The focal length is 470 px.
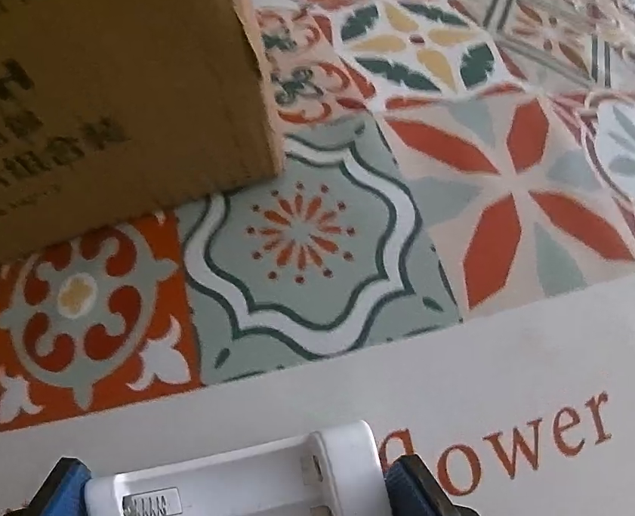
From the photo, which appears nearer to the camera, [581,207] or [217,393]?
[217,393]

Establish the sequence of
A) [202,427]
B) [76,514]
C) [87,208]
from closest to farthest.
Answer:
[76,514] < [202,427] < [87,208]

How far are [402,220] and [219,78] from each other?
84mm

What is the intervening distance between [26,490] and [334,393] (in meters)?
0.12

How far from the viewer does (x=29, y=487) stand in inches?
5.21

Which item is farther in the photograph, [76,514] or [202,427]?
[202,427]

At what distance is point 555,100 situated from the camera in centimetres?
20.6

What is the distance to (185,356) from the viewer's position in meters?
0.15

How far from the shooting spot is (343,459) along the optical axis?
10.3 cm

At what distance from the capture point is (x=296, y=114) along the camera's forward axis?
20.5cm

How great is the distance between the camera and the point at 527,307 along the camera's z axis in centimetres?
15.7

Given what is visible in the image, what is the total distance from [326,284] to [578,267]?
0.330ft

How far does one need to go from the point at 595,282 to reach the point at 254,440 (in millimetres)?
142

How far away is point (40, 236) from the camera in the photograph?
0.551 feet

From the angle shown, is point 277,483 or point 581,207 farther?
point 581,207

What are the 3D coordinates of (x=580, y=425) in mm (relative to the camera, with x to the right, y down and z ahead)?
(94, 52, 136)

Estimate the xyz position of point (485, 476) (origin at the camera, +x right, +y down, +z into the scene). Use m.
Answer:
(0.056, 0.066, 0.131)

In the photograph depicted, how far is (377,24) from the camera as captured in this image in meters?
0.24

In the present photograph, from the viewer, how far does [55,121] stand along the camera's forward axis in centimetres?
12.3

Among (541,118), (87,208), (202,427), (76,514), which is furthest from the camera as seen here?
(541,118)

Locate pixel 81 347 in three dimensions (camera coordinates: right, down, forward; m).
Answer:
(-0.089, 0.032, 0.158)

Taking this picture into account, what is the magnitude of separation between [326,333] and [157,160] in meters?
0.08

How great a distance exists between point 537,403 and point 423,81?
0.15 meters
